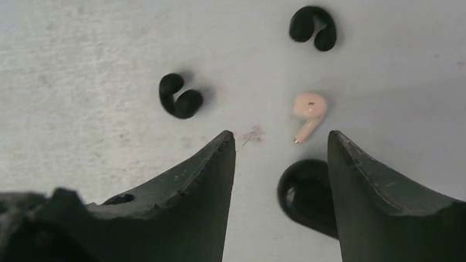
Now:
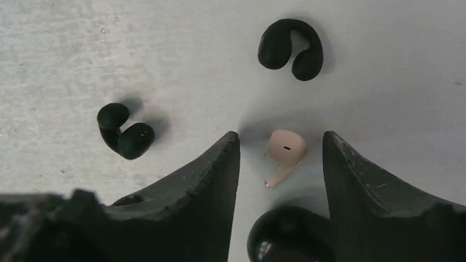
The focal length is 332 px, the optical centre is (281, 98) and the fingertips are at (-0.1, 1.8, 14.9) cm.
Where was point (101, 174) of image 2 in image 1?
[154, 137]
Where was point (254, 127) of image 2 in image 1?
[283, 90]
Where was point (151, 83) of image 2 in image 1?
[202, 58]
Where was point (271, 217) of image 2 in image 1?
[298, 168]
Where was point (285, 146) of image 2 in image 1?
[310, 103]
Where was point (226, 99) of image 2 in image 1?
[261, 70]
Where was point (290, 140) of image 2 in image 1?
[314, 100]
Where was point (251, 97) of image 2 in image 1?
[281, 67]
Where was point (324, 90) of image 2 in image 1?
[339, 58]
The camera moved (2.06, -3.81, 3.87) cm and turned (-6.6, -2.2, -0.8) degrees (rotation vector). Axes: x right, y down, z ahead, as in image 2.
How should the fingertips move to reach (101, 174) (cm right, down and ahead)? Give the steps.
In image 1: (154, 137)
Lens distortion: small
Without the rotation = (154, 137) rotated by (6.6, 2.2, 0.8) degrees = (169, 97)
Shift in y = 97 - 174 = -77 px
Pixels from centre = 97 - 98 = -1 px
Depth = (focal length * move down - pixels from centre * move ahead) / shift = (332 * (-3.81) - (-1) * 3.87) / (-77) = (-1264.92 - (-3.87)) / (-77) = -1261.05 / (-77) = 16.4 cm
Right of the camera = (x - centre x) * depth / focal length = (101 - 281) * 16.4 / 332 = -8.9 cm
Down from the camera = (y - centre y) * depth / focal length = (174 - 98) * 16.4 / 332 = 3.8 cm
Offset = (right, down, depth) - fingertips = (-8.9, 3.8, 16.4) - (-0.1, 1.8, 14.9) = (-8.8, 2.0, 1.5) cm
Is that point where the fingertips would close? no
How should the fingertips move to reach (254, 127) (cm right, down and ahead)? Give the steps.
In image 1: (283, 90)
Lens distortion: small
Without the rotation = (283, 90) rotated by (6.6, 2.2, 0.8) degrees = (296, 52)
Shift in y = 52 - 127 = -75 px
Pixels from centre = 52 - 98 = -46 px
Depth = (focal length * move down - pixels from centre * move ahead) / shift = (332 * (-3.81) - (-46) * 3.87) / (-75) = (-1264.92 - (-178.02)) / (-75) = -1086.9 / (-75) = 14.5 cm
Right of the camera = (x - centre x) * depth / focal length = (254 - 281) * 14.5 / 332 = -1.2 cm
Down from the camera = (y - centre y) * depth / focal length = (127 - 98) * 14.5 / 332 = 1.3 cm
Offset = (right, down, depth) - fingertips = (-1.2, 1.3, 14.5) - (-0.1, 1.8, 14.9) = (-1.1, -0.5, -0.4) cm
Is that point where the fingertips would close? yes
